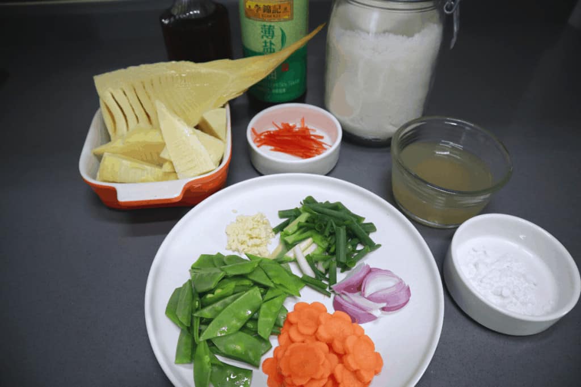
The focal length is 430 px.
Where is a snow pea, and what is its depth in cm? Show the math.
Pixel: (234, 315)
Edge pixels: (200, 339), (260, 293)
Size in the image = √((260 − 200)² + (339 − 293)²) = 76 px
True size ≈ 5.6 cm
Depth = focal length × true size ÷ size in the image = 430 × 5.6 ÷ 76 = 31.7 cm
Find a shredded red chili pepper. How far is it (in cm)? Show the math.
Pixel: (292, 140)
Edge pixels: (252, 132), (330, 145)
Size in the image = √((330 − 252)² + (145 − 132)²) = 79 px
True size ≈ 8.6 cm
Depth = focal length × true size ÷ size in the image = 430 × 8.6 ÷ 79 = 46.8 cm
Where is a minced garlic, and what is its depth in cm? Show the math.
Pixel: (249, 235)
Edge pixels: (227, 235), (273, 234)
Size in the image = √((273 − 227)² + (235 − 234)²) = 46 px
True size ≈ 4.1 cm
Depth = focal length × true size ÷ size in the image = 430 × 4.1 ÷ 46 = 38.3 cm
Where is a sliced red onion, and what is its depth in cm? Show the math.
Pixel: (386, 289)
Edge pixels: (365, 278), (408, 300)
Size in the image = √((408 − 365)² + (300 − 278)²) = 48 px
True size ≈ 3.9 cm
Depth = focal length × true size ÷ size in the image = 430 × 3.9 ÷ 48 = 34.9 cm
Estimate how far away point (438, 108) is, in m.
0.553
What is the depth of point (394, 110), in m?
0.437
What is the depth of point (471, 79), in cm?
60.4
